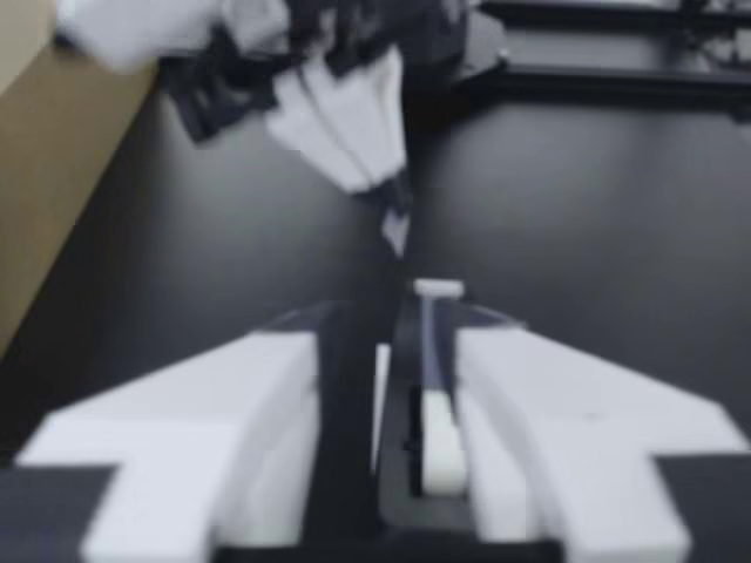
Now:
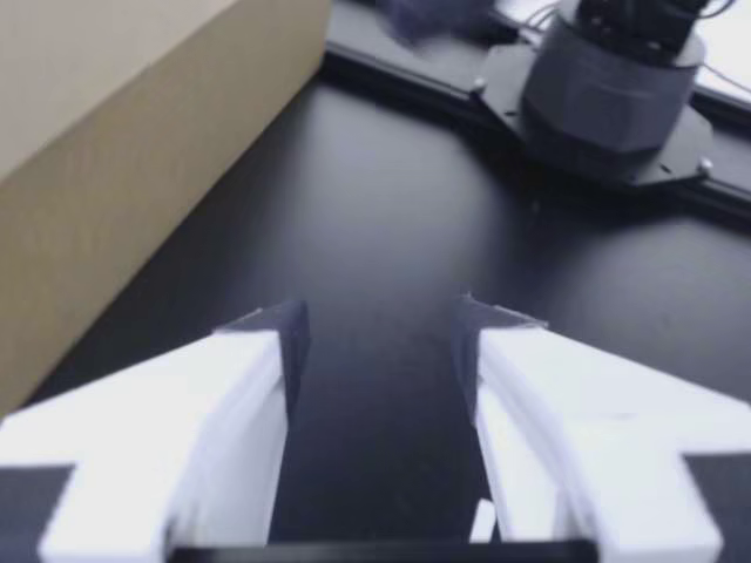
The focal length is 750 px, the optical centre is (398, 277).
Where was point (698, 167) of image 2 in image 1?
[497, 57]
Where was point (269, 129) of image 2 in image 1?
[130, 134]
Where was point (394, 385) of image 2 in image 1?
[294, 290]
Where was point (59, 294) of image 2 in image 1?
out of view
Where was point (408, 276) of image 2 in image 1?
[283, 210]
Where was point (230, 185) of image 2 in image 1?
[111, 187]
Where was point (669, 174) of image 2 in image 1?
[473, 70]
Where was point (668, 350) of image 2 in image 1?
[506, 201]
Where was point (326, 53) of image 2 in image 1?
[160, 59]
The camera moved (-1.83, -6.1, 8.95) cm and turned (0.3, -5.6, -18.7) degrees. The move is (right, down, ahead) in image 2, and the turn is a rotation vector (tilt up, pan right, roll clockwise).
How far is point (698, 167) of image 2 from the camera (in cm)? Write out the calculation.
Match in image 1: (497, 57)
Lens distortion: small
With the camera's turn undone = (497, 57) rotated by (-0.3, 5.6, 18.7) degrees = (638, 113)
Shift in x = 638 - 698 = -60 px
Pixels from centre = 638 - 398 = 240 px
Depth = (focal length · move right - pixels from centre · move ahead) / shift = (750 · (-1.83) - 240 · 8.95) / (-60) = (-1372.5 - 2148) / (-60) = -3520.5 / (-60) = 58.7 cm
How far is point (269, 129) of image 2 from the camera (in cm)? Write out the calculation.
Match in image 1: (130, 134)
Lens distortion: small
With the camera's turn undone = (130, 134) rotated by (-0.3, 5.6, 18.7) degrees = (266, 77)
Shift in y = 77 - 129 = -52 px
Pixels from centre = 77 - 277 = -200 px
Depth = (focal length · move down - pixels from centre · move ahead) / shift = (750 · (-6.1) - (-200) · 8.95) / (-52) = (-4575 - (-1790)) / (-52) = -2785 / (-52) = 53.6 cm
